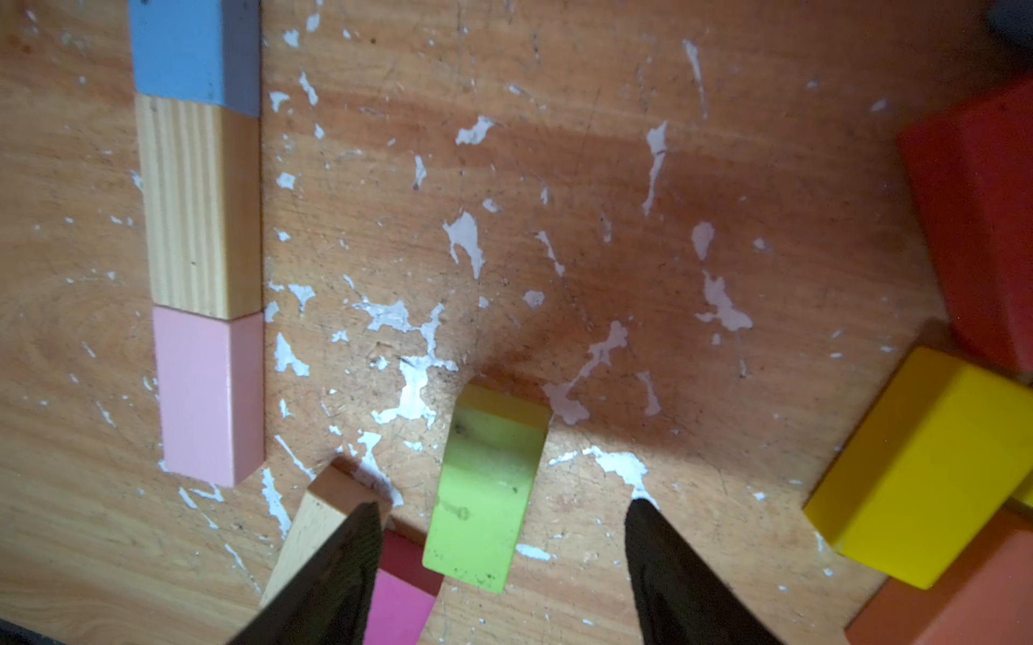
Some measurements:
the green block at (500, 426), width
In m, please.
around 0.03 m
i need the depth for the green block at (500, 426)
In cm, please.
around 11 cm
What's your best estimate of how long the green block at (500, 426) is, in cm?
around 6 cm
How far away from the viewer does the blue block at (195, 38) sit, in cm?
around 10 cm
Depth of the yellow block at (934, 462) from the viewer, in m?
around 0.09 m
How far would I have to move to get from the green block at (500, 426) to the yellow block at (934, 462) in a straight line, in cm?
around 12 cm
